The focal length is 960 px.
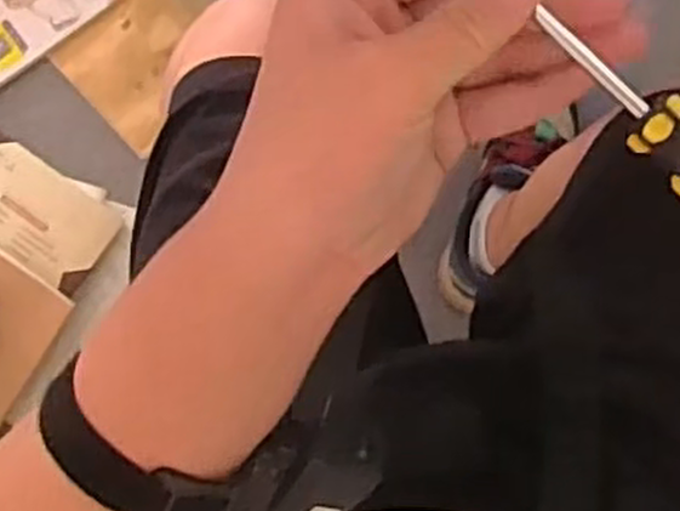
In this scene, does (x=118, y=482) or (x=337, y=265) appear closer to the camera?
(x=337, y=265)

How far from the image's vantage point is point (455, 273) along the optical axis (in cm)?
101.5

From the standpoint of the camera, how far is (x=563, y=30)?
282 mm

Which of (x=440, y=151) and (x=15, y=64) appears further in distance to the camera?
(x=15, y=64)

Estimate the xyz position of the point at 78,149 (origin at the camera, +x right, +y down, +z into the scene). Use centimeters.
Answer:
(-28.5, -11.5, 107.0)

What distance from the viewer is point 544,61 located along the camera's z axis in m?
0.306

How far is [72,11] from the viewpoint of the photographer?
1061mm

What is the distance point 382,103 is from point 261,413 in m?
0.123

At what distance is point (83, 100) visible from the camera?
1.063m

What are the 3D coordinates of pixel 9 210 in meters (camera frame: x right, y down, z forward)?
(-0.349, -0.048, 1.044)

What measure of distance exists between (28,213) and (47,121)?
0.333ft

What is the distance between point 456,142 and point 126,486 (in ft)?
0.516

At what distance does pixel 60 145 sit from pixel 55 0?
15.6 cm

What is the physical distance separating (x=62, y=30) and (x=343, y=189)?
34.41 inches

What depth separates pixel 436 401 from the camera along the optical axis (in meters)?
0.523

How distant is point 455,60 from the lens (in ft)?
0.874

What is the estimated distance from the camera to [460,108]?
12.39 inches

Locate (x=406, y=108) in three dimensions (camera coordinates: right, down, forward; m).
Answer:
(0.019, -0.041, 0.267)

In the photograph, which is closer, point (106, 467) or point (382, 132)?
point (382, 132)

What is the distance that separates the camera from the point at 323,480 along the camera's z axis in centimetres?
34.0

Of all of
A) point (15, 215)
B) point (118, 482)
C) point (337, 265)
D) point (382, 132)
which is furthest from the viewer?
point (15, 215)

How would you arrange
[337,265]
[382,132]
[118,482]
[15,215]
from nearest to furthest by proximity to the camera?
[382,132] → [337,265] → [118,482] → [15,215]
